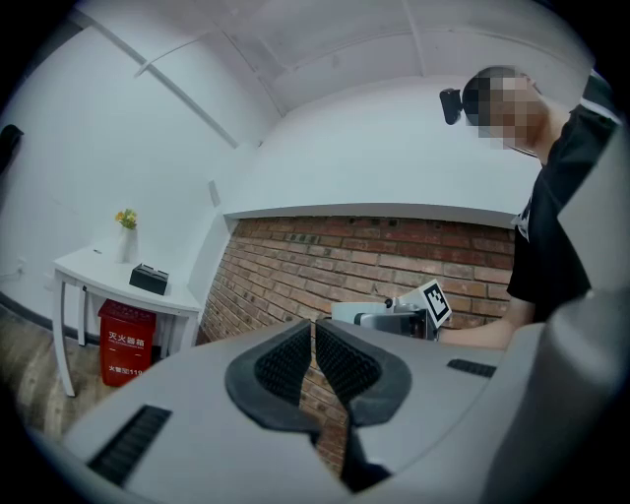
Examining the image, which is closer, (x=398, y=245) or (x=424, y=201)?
(x=424, y=201)

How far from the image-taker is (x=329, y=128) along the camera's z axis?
0.89 metres

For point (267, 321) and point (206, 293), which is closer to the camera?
point (267, 321)

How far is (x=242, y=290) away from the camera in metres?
0.87

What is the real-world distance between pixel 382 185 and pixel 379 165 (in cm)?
12.6

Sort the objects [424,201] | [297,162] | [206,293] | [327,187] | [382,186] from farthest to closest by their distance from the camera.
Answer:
[206,293], [297,162], [327,187], [382,186], [424,201]

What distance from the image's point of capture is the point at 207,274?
3.510ft

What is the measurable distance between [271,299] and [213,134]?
1510 mm

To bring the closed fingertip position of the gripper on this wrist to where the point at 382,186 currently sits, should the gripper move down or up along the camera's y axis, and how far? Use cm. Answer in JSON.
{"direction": "up", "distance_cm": 30.9}

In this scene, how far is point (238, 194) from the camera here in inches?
43.57

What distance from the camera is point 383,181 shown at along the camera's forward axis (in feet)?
1.74

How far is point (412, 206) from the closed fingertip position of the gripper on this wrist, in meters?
0.53

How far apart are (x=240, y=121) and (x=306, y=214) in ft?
4.46

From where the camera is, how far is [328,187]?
0.65m

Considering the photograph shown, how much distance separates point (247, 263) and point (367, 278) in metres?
0.76

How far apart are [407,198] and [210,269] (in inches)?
54.87

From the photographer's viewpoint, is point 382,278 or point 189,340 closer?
point 382,278

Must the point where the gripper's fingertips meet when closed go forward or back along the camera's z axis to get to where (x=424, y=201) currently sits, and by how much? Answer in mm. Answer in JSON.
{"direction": "forward", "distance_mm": 319}

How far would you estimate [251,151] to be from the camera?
1.23 m

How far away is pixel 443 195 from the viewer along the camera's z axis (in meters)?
0.40

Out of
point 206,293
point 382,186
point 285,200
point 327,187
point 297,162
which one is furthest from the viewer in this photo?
point 206,293

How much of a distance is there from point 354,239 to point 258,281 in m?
0.59

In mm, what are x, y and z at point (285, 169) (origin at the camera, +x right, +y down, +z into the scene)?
(-188, -539, 896)

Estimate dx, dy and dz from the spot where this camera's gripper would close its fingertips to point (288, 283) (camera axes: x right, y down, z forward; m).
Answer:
(-0.137, 0.110, 0.619)

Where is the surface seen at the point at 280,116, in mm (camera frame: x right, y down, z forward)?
(-441, -1732, 1489)

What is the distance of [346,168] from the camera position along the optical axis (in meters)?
0.65

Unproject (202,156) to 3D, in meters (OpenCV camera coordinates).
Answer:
(-0.970, -0.828, 0.970)
